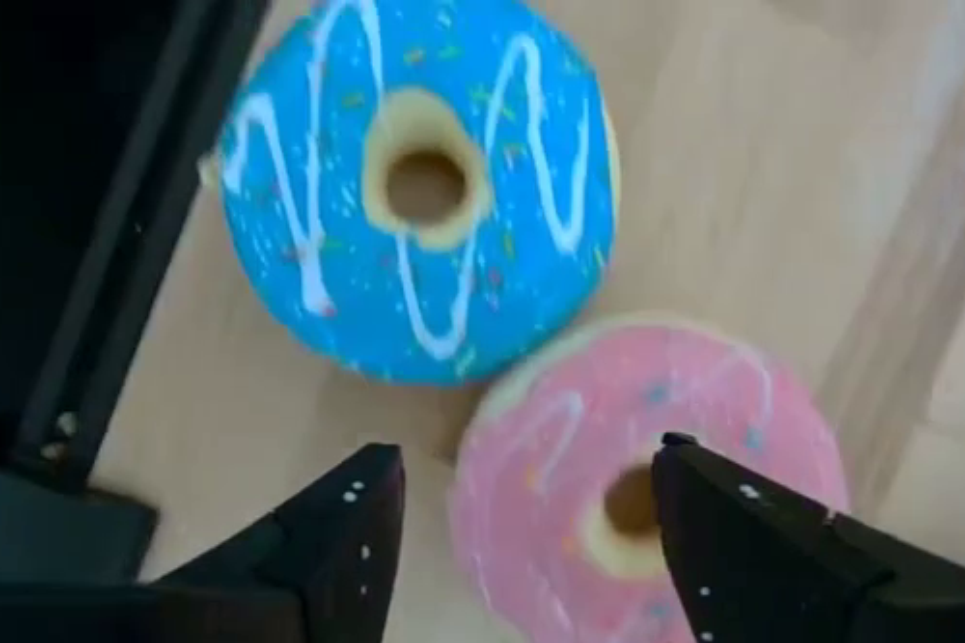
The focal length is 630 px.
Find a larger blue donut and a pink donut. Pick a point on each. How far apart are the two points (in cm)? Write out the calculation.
Larger blue donut: pixel (423, 311), depth ≈ 12.2 cm
Pink donut: pixel (643, 377), depth ≈ 12.3 cm
Difference across the image ≈ 4.5 cm
Depth difference = 12.3 - 12.2 = 0.1 cm
Total distance = sqrt(difference across the image^2 + depth difference^2) = sqrt(4.5^2 + 0.1^2) = 4.5 cm
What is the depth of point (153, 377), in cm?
15.0
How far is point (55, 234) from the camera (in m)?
0.149
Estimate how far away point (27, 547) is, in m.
0.143
